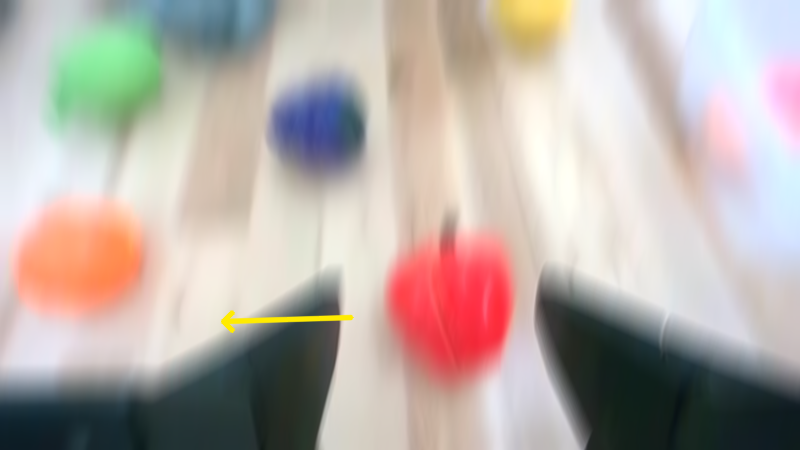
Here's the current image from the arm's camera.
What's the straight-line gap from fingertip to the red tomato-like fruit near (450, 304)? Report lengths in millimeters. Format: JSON {"result_mm": 58}
